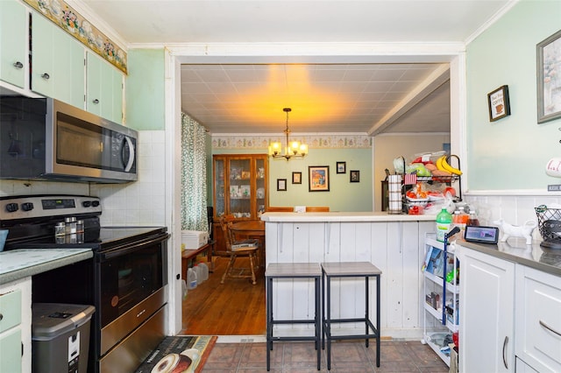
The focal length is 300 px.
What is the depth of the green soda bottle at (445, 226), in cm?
210.4
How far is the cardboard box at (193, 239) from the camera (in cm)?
377.3
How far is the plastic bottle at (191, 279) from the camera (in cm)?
374.8
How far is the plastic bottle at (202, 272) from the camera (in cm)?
396.5
